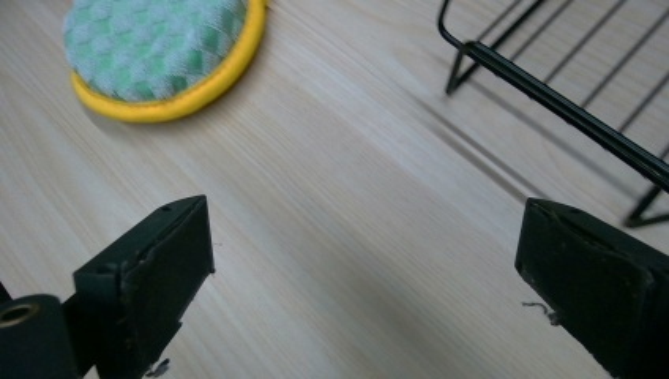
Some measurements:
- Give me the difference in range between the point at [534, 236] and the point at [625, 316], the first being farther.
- about 25 mm
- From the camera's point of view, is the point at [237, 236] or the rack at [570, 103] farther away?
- the point at [237, 236]
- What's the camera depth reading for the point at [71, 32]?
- about 190 mm
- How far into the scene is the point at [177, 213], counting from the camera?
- about 80 mm
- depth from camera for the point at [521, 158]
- about 176 mm
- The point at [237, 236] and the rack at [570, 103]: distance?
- about 161 mm
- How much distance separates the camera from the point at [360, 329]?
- about 159 mm
